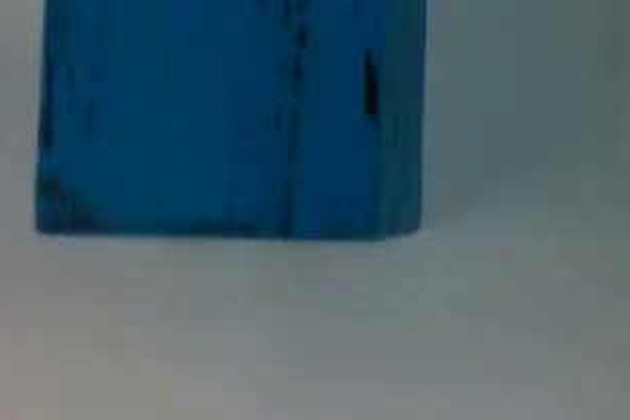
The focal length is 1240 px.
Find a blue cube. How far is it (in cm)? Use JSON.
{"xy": [229, 60], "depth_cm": 17.5}
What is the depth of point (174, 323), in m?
0.22
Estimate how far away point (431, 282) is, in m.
0.22
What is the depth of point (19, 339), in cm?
22.6
